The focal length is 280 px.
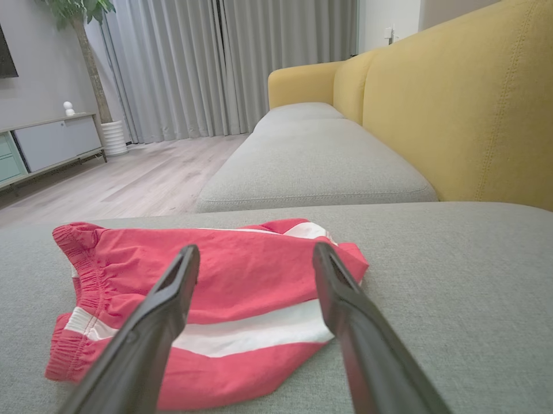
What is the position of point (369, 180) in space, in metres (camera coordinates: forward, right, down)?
(0.646, 0.202, -0.057)

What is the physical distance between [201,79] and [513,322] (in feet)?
12.605

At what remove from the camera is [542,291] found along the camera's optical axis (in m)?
0.253

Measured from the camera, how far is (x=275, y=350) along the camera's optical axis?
0.621ft

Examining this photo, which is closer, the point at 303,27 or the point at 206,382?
the point at 206,382

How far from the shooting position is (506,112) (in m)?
0.512

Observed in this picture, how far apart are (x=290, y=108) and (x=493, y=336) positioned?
86.70 inches

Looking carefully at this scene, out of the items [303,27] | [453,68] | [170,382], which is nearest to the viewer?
[170,382]

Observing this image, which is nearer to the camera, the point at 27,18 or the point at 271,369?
the point at 271,369

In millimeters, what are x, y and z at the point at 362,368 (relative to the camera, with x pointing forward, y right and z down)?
(70, 21, 41)

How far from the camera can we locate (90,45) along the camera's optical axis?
3.104 m

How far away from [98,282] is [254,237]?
15.0 cm

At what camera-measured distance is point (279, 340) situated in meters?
0.197

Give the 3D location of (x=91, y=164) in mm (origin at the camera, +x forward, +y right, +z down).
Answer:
(2862, -1951, -458)

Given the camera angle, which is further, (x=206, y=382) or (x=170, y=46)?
(x=170, y=46)

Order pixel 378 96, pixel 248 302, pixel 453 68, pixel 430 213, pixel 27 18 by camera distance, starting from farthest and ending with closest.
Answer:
pixel 27 18, pixel 378 96, pixel 453 68, pixel 430 213, pixel 248 302

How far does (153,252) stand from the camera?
0.259 m

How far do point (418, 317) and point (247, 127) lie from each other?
12.054ft

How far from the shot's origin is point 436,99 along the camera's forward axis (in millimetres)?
708

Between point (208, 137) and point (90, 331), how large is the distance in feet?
12.330

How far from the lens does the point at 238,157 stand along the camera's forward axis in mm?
909

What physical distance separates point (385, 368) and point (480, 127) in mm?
622

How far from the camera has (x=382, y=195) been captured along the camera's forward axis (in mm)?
616
